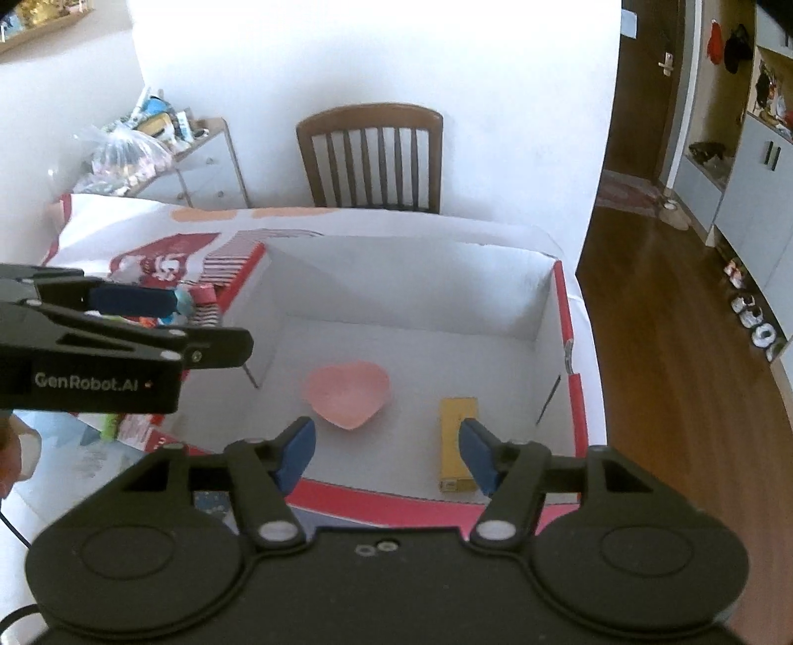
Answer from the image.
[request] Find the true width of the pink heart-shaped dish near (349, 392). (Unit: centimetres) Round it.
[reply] 7
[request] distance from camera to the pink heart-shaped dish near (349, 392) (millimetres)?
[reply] 313
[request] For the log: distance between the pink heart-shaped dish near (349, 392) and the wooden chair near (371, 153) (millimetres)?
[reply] 996
